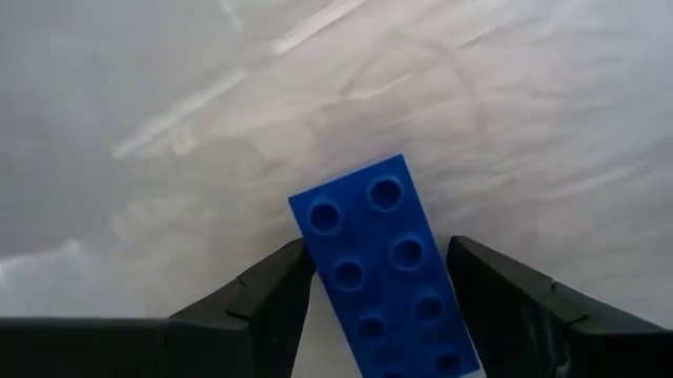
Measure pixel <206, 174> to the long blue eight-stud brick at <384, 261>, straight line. 60 millimeters
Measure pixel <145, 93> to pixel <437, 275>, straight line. 100 millimeters
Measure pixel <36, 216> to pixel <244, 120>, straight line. 77 millimeters
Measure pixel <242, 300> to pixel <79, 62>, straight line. 91 millimeters
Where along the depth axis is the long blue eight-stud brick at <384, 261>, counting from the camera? 90 millimeters
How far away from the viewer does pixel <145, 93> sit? 101 millimeters
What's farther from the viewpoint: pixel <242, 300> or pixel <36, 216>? pixel <36, 216>
